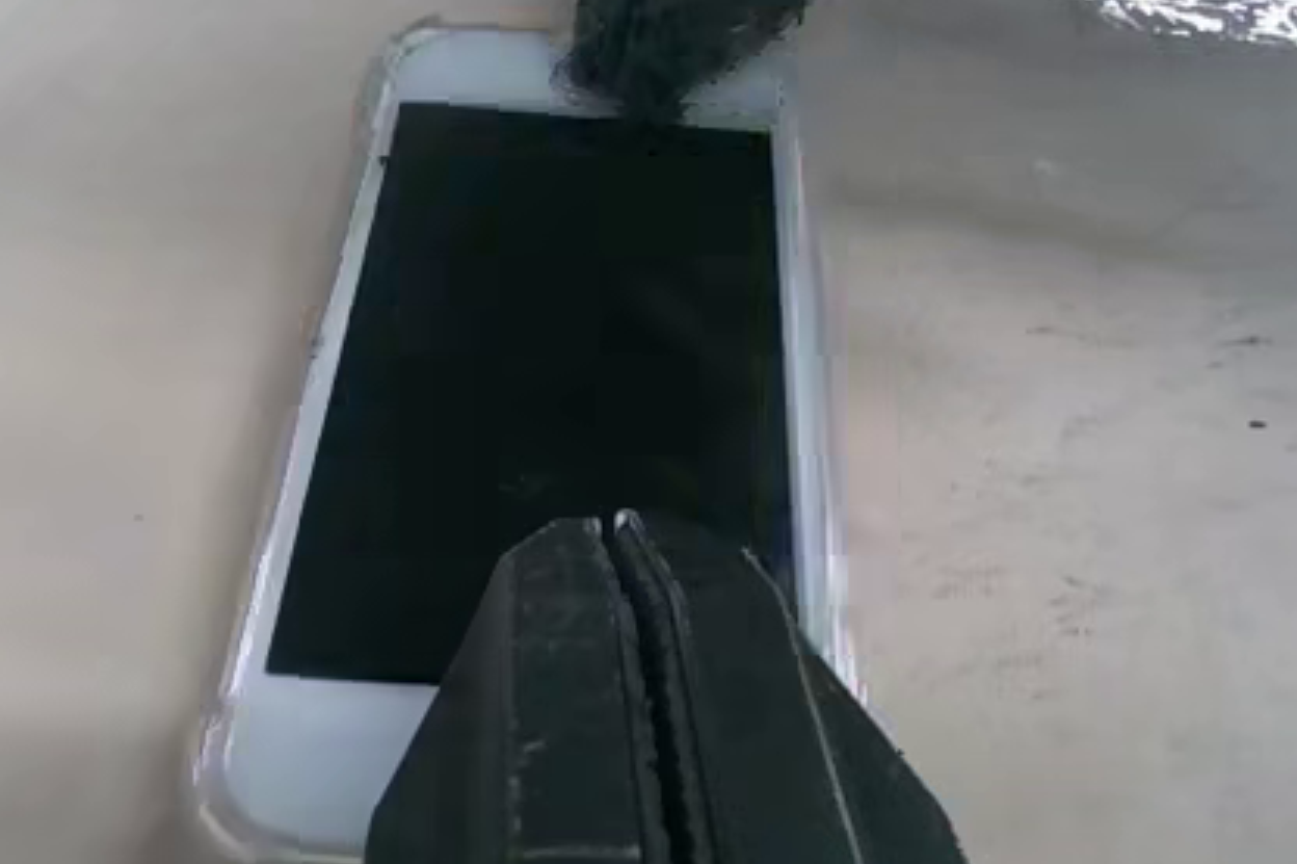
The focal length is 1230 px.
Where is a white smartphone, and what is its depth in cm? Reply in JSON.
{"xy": [572, 325], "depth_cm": 14.5}
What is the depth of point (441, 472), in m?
0.13
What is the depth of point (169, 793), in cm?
11.5
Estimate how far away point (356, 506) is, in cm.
13.1
